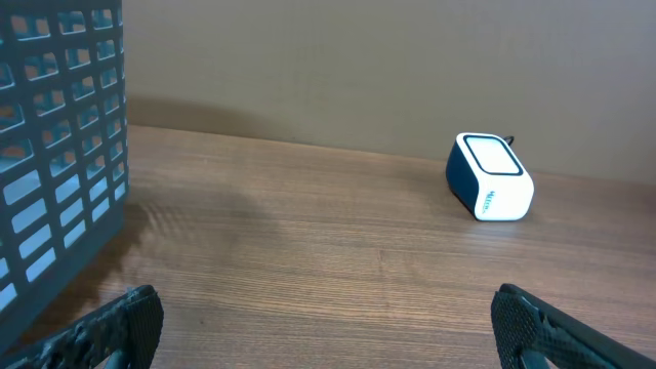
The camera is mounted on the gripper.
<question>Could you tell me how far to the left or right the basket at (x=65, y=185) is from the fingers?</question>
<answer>left by 0.200 metres</answer>
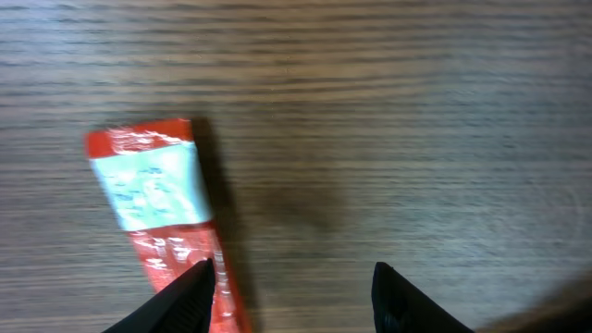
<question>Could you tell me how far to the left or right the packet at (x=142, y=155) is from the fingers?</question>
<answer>left by 0.042 metres</answer>
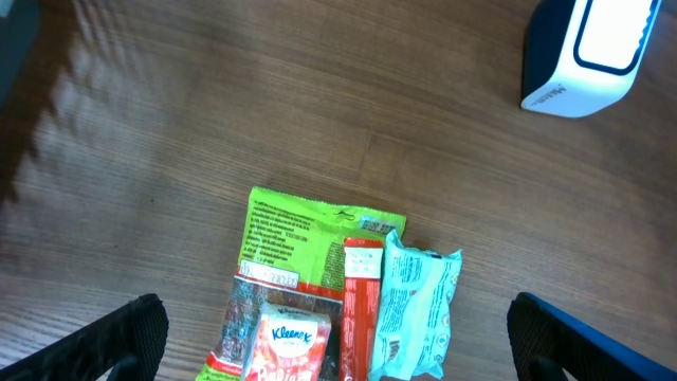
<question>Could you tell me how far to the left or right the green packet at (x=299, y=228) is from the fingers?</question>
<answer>left by 0.032 metres</answer>
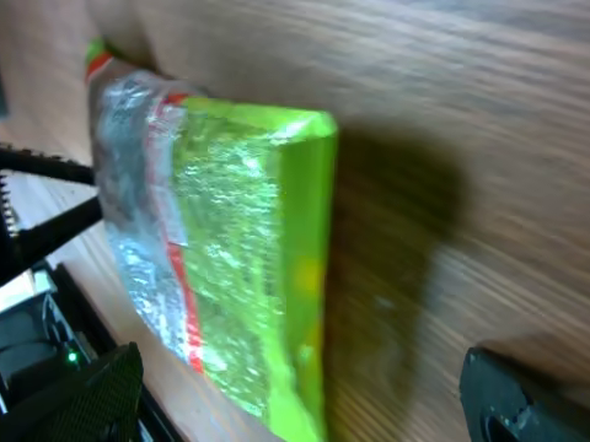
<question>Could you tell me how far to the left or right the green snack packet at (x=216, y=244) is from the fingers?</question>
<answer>left by 0.025 metres</answer>
